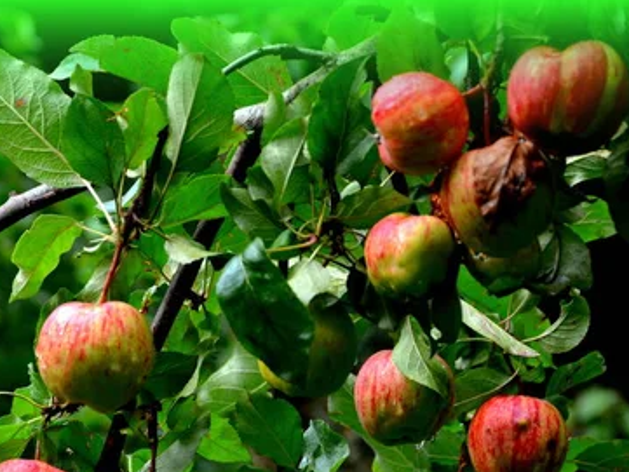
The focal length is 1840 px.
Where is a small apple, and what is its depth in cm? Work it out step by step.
Position in the image: (94, 354)
Opposite edges: (37, 352), (155, 356)
Size in the image = √((155 - 37)² + (356 - 352)²) = 118 px
Actual size ≈ 6.4 cm
Depth = focal length × actual size / size in the image = 1840 × 6.4 / 118 = 99.8 cm
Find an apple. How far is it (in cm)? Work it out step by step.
Position in the image: (497, 197)
Opposite edges: (473, 249), (527, 140)
Size in the image = √((527 - 473)² + (249 - 140)²) = 122 px
Actual size ≈ 6.1 cm
Depth = focal length × actual size / size in the image = 1840 × 6.1 / 122 = 92.0 cm
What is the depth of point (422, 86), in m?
0.938
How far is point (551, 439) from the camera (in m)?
1.070
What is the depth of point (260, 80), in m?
1.150
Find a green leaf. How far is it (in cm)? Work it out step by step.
Position in the image: (265, 312)
Opposite edges: (236, 256), (300, 377)
Size in the image = √((300 - 236)² + (377 - 256)²) = 137 px
Actual size ≈ 6.9 cm
Depth = focal length × actual size / size in the image = 1840 × 6.9 / 137 = 92.7 cm
